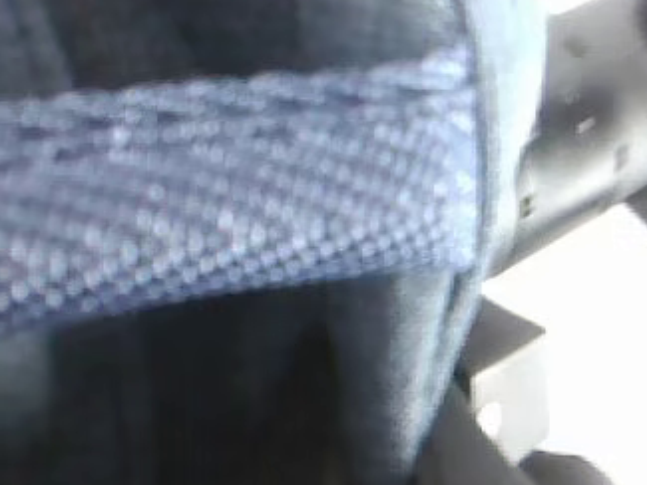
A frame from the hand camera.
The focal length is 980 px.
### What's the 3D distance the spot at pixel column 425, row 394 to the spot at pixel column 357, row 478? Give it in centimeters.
Straight line: 1 centimeter.

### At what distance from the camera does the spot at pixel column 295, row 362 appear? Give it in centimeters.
That's 12 centimeters.

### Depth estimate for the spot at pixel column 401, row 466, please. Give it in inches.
It's 4 inches away.

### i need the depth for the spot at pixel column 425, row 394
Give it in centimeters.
Depth: 10 centimeters.

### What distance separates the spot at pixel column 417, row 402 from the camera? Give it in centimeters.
Looks like 9 centimeters.

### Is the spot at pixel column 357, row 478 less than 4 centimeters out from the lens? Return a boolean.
False

